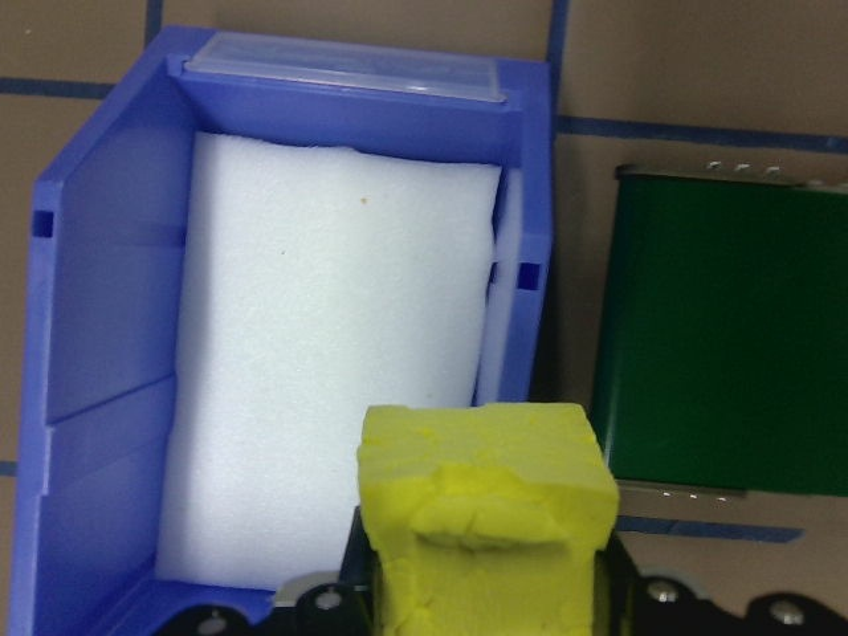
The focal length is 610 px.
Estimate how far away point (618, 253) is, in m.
0.310
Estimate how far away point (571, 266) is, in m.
0.365
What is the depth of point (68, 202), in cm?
25.0
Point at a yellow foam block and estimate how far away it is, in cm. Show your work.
Location: (490, 502)
Edge pixels: (363, 520), (614, 520)
Span in the image = 614 - 363 = 251 px
Physical span: about 5.2 cm
Distance from the camera = focal length * physical span / span in the image = 610 * 5.2 / 251 = 12.6 cm
